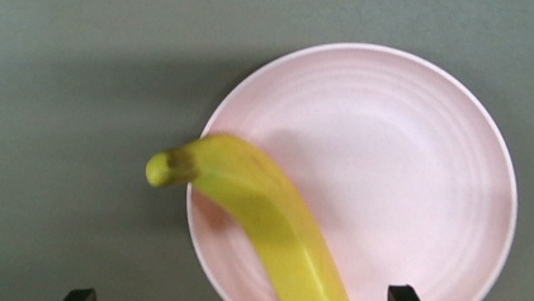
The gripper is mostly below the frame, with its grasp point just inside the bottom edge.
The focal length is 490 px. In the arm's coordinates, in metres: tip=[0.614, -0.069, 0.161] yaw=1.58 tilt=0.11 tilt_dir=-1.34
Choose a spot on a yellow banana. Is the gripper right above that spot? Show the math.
Yellow banana: pixel (226, 167)
Where the gripper would land: (276, 198)
Offset right in the image: about -0.028 m
Offset up in the image: about 0.017 m
Image right, in the arm's axes = (cos(yaw), sin(yaw)) = (cos(1.58), sin(1.58)) = (-0.009, 1.000)
Image up, in the arm's axes = (-sin(yaw), cos(yaw)) = (-1.000, -0.009)
Move = offset right * image right + offset up * image up = -0.028 * (-0.009, 1.000) + 0.017 * (-1.000, -0.009) = (-0.017, -0.028) m
New position = tip + move = (0.614, -0.069) + (-0.017, -0.028) = (0.597, -0.097) m
Distance to move = sqrt((-0.017)^2 + (-0.028)^2) = 0.033 m
Lined up (within 0.02 m)? 0.033 >= 0.02, so no
